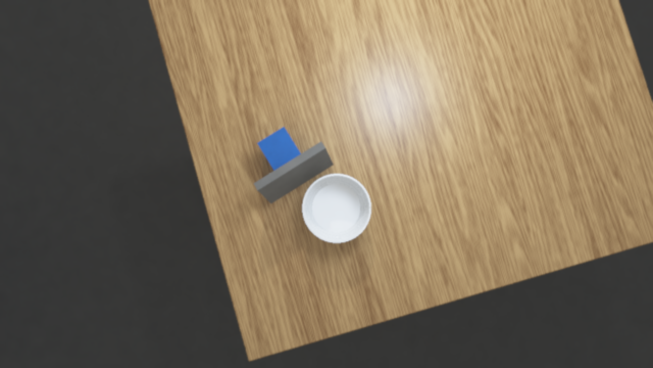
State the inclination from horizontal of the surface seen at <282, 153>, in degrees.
0
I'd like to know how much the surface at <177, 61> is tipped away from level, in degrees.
0
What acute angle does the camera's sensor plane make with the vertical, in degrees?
88
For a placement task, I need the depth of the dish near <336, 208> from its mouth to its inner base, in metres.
0.046
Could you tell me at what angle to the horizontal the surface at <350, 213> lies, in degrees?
0
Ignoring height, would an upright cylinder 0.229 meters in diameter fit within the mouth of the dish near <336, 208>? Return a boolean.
False
